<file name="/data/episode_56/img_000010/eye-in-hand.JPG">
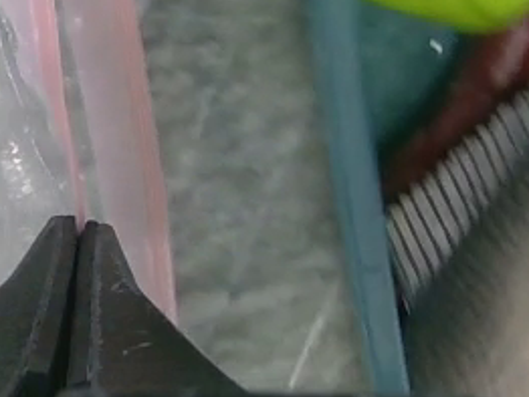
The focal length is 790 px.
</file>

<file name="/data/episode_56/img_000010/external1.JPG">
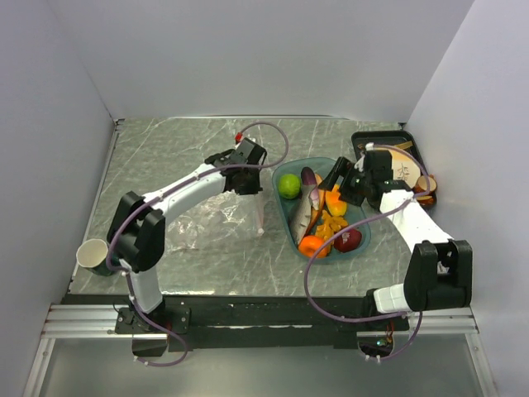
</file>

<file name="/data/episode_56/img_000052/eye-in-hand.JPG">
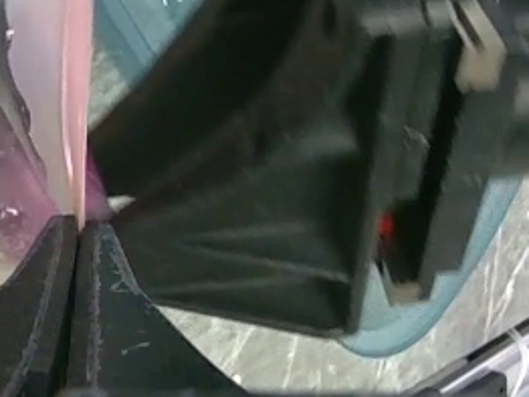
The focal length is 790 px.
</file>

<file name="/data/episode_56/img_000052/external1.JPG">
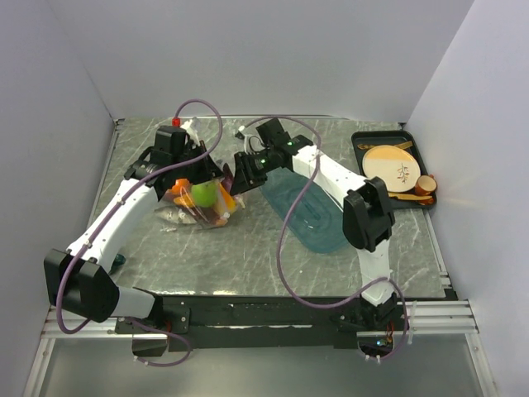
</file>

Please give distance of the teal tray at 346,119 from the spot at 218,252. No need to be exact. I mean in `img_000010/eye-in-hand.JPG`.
The estimated distance from the spot at 218,252 to the teal tray at 346,119 is 10 centimetres.
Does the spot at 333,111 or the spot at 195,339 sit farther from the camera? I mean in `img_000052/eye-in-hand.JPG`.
Of the spot at 333,111 and the spot at 195,339, the more distant from the viewpoint is the spot at 195,339.
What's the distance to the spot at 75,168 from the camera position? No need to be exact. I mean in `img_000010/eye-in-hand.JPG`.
Relative to the camera, the spot at 75,168 sits at a depth of 25 centimetres.
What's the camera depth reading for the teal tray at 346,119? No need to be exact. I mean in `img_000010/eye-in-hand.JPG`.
The image puts the teal tray at 346,119 at a depth of 19 centimetres.
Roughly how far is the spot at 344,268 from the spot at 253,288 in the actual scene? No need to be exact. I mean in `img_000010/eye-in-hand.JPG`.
The distance from the spot at 344,268 to the spot at 253,288 is 4 centimetres.
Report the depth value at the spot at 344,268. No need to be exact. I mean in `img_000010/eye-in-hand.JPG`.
The camera sees the spot at 344,268 at a depth of 30 centimetres.
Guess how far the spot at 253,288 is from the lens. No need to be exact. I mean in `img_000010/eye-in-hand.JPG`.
The distance from the camera to the spot at 253,288 is 29 centimetres.
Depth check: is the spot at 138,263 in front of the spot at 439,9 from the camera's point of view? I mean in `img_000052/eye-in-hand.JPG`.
Nope
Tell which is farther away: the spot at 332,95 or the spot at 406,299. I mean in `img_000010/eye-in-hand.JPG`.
Between the spot at 332,95 and the spot at 406,299, the greater distance from the camera belongs to the spot at 406,299.
